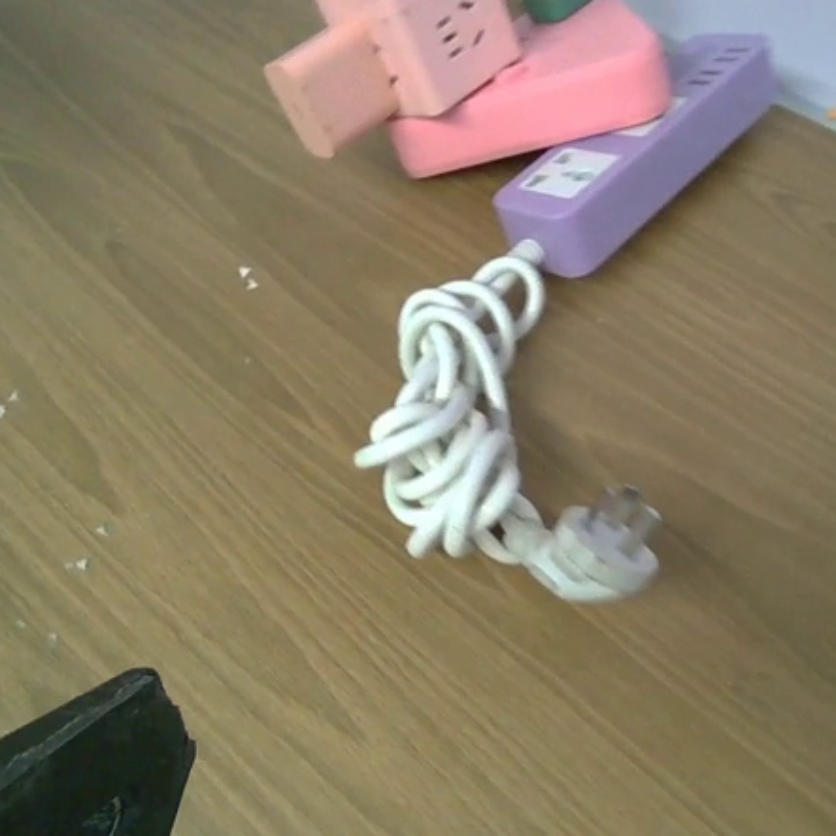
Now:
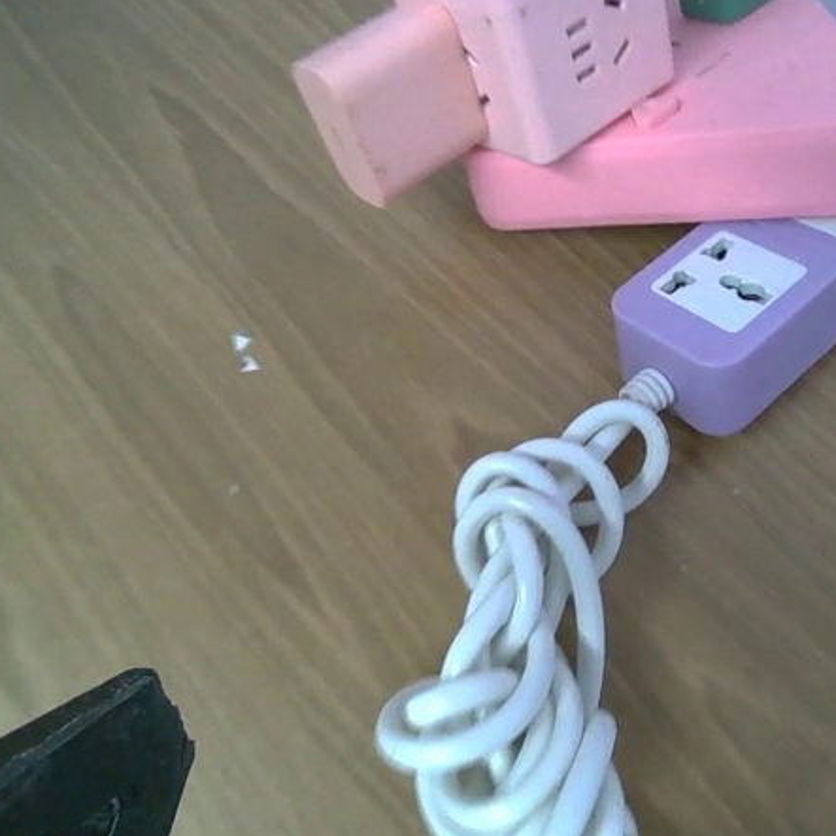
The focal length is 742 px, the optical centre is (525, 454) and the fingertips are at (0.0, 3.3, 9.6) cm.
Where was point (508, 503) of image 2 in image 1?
[432, 316]
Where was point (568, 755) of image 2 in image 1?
[476, 442]
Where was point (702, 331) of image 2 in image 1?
[551, 200]
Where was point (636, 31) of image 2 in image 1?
[487, 23]
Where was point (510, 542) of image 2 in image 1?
[434, 339]
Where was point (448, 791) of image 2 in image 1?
[400, 479]
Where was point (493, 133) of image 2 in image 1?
[402, 102]
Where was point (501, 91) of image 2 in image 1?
[401, 67]
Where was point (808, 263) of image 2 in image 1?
[620, 153]
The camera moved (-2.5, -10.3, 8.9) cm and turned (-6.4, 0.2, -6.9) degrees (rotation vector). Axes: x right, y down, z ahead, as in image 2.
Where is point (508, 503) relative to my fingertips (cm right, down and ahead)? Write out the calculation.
Same point in image 1: (432, 316)
Lens distortion: small
Corrected for the turn = (432, 316) rotated by (6.4, -0.2, 6.9) degrees = (450, 217)
Disparity in y = 217 - 503 = -286 px
Pixels from centre = 217 - 454 = -237 px
Depth = (focal length · move down - pixels from centre · move ahead) / disparity = (742 · (-10.3) - (-237) · 8.9) / (-286) = (-7642.6 - (-2109.3)) / (-286) = -5533.3 / (-286) = 19.3 cm
Right of the camera = (x - centre x) · depth / focal length = (508 - 525) · 19.3 / 742 = -0.4 cm
Down from the camera = (y - centre y) · depth / focal length = (503 - 454) · 19.3 / 742 = 1.3 cm
From the fingertips = (right, down, depth) - fingertips = (-0.4, 1.3, 19.3) - (0.0, 3.3, 9.6) = (-0.4, -2.0, 9.7) cm
Between the fingers? no
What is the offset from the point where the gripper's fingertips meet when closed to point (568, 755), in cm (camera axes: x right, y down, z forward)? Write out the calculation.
Same point in image 1: (476, 442)
Lens distortion: small
Corrected for the turn = (476, 442) rotated by (6.4, -0.2, 6.9) degrees = (480, 353)
Disparity in y = 353 - 755 = -402 px
Pixels from centre = 353 - 454 = -101 px
Depth = (focal length · move down - pixels from centre · move ahead) / disparity = (742 · (-10.3) - (-101) · 8.9) / (-402) = (-7642.6 - (-898.9)) / (-402) = -6743.7 / (-402) = 16.8 cm
Right of the camera = (x - centre x) · depth / focal length = (568 - 525) · 16.8 / 742 = 1.0 cm
Down from the camera = (y - centre y) · depth / focal length = (755 - 454) · 16.8 / 742 = 6.8 cm
From the fingertips = (right, down, depth) - fingertips = (1.0, 6.8, 16.8) - (0.0, 3.3, 9.6) = (1.0, 3.5, 7.2) cm
Between the fingers? no
